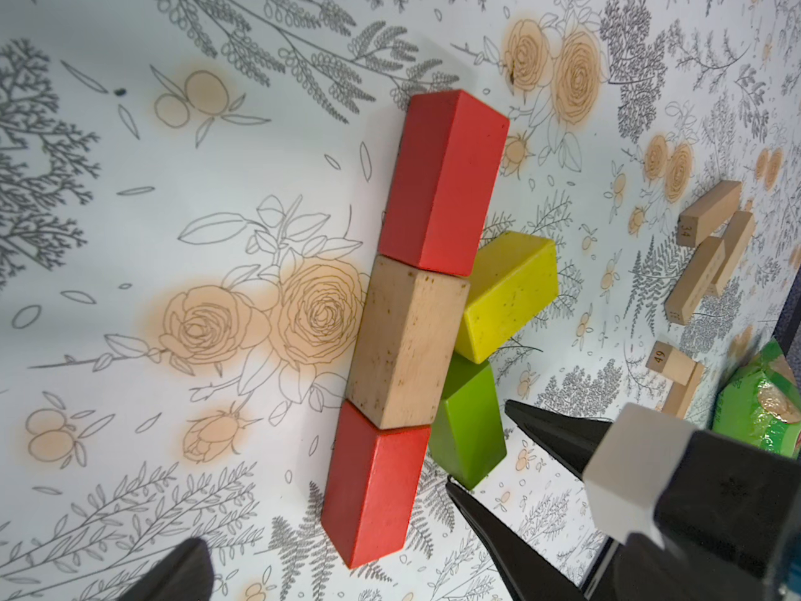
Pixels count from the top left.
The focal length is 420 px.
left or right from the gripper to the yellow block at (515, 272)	right
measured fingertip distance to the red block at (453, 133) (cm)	12.1
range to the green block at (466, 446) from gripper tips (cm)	10.5
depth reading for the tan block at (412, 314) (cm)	15.3
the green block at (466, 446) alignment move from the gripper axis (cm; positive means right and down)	[2.7, 5.1]
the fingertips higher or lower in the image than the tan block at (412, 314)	lower
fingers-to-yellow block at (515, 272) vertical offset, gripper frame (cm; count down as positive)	-2.2
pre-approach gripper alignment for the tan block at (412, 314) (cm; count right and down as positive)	[0.2, -2.0]
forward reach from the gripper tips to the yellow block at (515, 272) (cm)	10.9
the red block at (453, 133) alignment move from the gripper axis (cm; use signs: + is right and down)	[1.6, -7.6]
